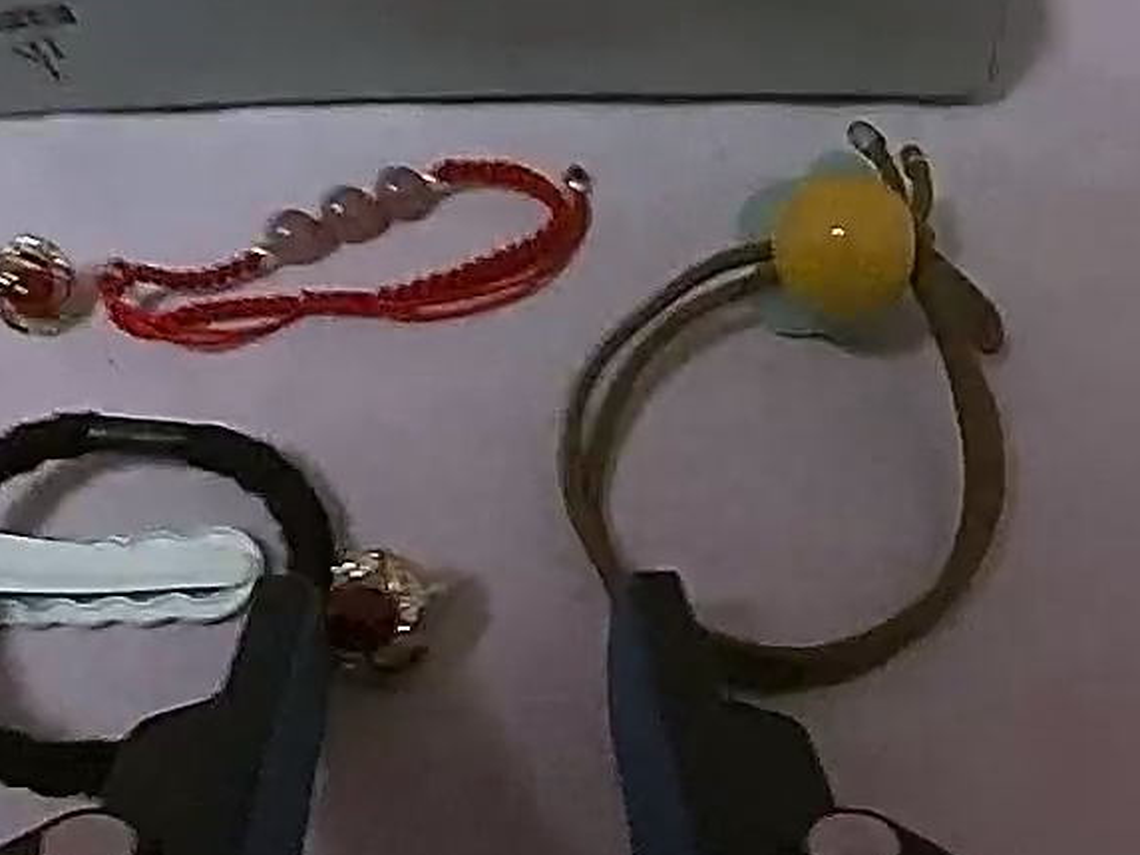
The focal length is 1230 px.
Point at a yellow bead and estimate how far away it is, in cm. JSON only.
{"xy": [844, 239], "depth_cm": 14.1}
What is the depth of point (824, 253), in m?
0.142
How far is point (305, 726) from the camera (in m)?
0.101
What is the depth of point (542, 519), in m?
0.143
